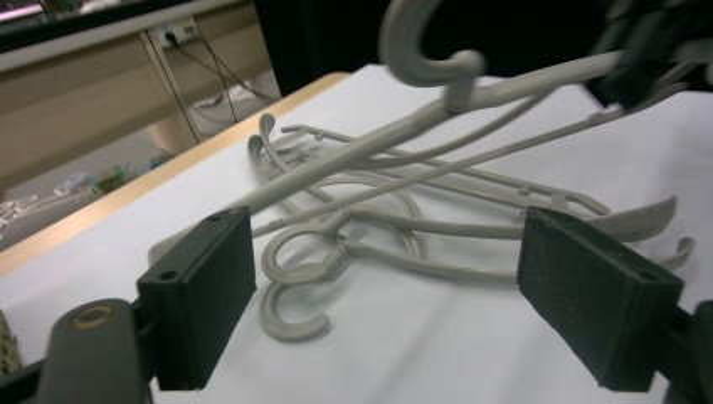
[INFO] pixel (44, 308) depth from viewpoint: 302 millimetres
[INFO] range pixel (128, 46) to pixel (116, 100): 196 millimetres
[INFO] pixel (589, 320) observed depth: 75 millimetres
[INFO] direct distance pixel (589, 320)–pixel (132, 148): 2312 millimetres
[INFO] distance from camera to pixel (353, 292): 269 millimetres
